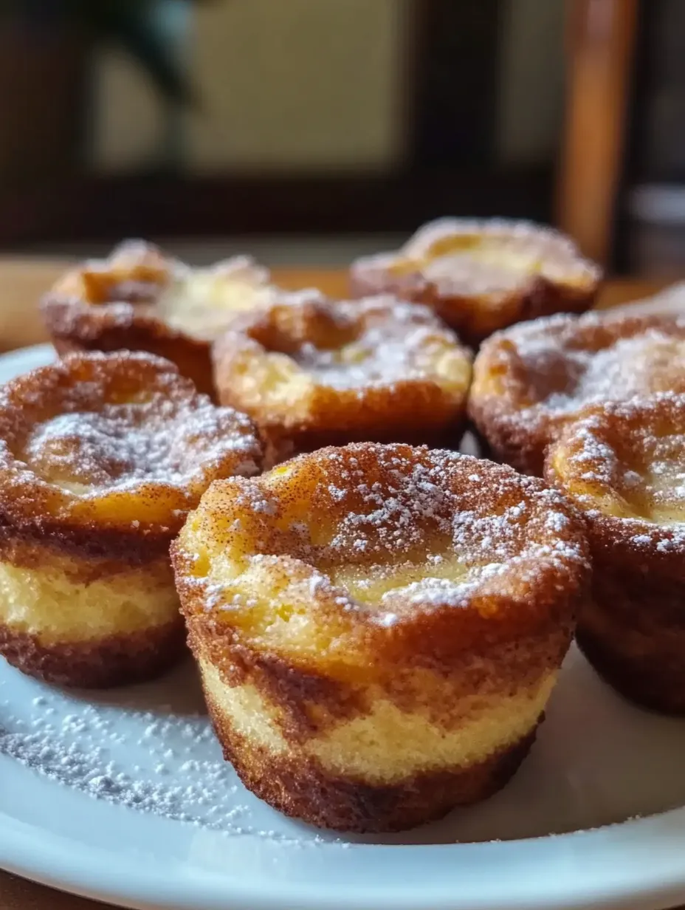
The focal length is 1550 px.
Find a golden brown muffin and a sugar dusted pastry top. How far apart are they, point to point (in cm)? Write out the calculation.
Golden brown muffin: at (379, 628), depth ≈ 24.2 cm
Sugar dusted pastry top: at (382, 552), depth ≈ 26.2 cm
Difference across the image ≈ 1.1 cm
Depth difference = 26.2 - 24.2 = 2.0 cm
Distance = √(difference across the image² + depth difference²) = √(1.1² + 2.0²) = 2.3 cm
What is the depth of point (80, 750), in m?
0.271
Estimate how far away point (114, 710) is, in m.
0.284
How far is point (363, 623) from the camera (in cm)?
24.3
